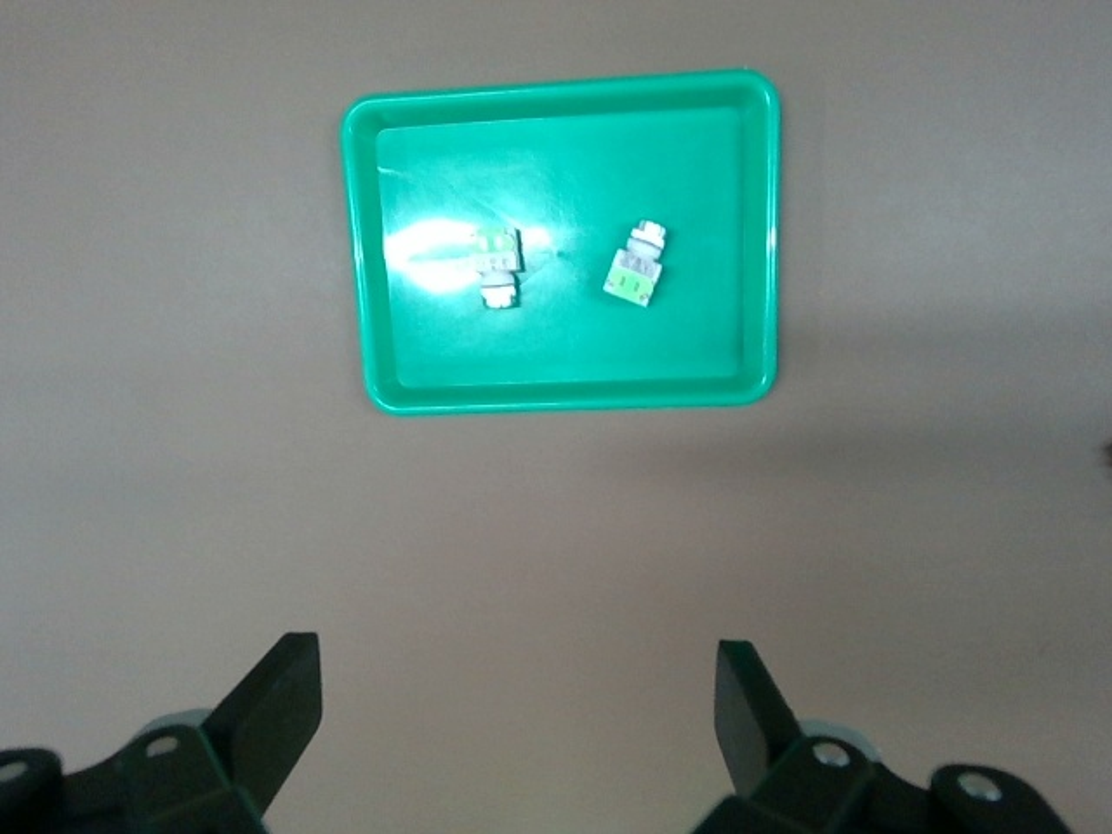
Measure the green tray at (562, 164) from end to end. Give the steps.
Real size ≈ 33.4 cm
Edges: (355, 264), (776, 234)
Apparent size = √((776 − 355)² + (264 − 234)²) = 422 px
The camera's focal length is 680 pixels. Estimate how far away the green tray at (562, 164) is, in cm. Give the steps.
Depth = focal length × real size / apparent size = 680 × 33.4 / 422 = 53.8 cm
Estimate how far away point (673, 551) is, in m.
0.60
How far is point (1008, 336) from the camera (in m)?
0.55
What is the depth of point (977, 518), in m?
0.58
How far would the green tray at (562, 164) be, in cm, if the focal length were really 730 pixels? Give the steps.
Depth = focal length × real size / apparent size = 730 × 33.4 / 422 = 57.8 cm
